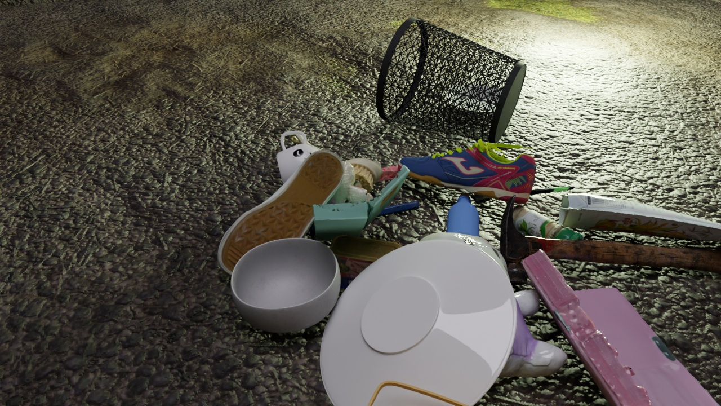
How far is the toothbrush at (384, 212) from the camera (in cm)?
81.7
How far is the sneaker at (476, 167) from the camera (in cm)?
85.6
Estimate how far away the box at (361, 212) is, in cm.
69.7
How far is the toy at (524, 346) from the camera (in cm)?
61.2
